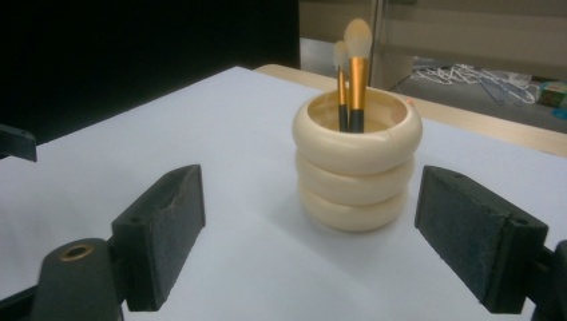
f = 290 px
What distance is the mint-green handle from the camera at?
mint-green handle not visible
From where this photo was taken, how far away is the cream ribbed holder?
21.1 cm
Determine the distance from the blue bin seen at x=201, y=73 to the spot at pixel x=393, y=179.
not in the image
